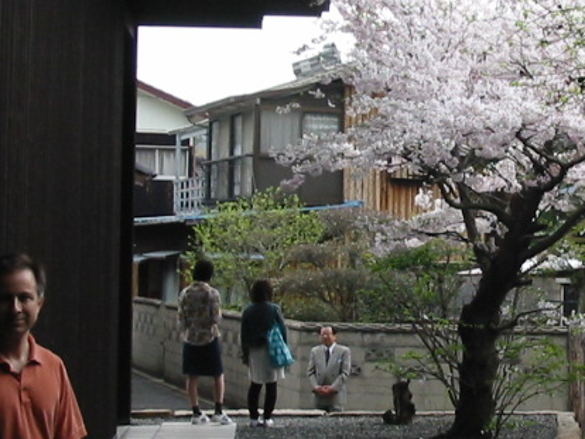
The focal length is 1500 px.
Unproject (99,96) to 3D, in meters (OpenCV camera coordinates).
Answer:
(-1.57, -1.01, 12.51)

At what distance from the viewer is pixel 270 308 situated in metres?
15.4

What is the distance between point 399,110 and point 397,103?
28cm

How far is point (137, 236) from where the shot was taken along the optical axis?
43.2 meters

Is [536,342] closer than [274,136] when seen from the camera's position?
Yes

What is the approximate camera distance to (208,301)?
1497 centimetres

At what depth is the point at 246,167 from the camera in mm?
39353

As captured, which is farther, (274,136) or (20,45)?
(274,136)

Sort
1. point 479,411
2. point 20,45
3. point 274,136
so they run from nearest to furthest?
point 20,45 → point 479,411 → point 274,136

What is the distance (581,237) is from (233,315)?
10.3m

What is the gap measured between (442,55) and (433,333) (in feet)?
9.76

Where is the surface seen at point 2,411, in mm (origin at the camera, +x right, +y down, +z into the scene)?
(-871, 580, 4630)

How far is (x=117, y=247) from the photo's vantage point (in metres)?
14.6

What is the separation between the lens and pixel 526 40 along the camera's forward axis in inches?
604

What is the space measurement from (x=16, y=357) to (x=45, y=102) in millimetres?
4995

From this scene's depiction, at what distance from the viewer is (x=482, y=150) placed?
1437 centimetres

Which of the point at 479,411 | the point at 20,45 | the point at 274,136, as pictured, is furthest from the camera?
the point at 274,136

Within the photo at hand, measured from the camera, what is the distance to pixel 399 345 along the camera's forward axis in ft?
72.9

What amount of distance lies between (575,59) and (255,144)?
24225mm

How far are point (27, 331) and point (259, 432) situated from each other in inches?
405

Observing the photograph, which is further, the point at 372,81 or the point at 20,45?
the point at 372,81

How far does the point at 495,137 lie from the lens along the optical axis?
14.1 m

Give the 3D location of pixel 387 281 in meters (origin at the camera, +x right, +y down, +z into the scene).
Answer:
(0.96, 0.63, 15.08)
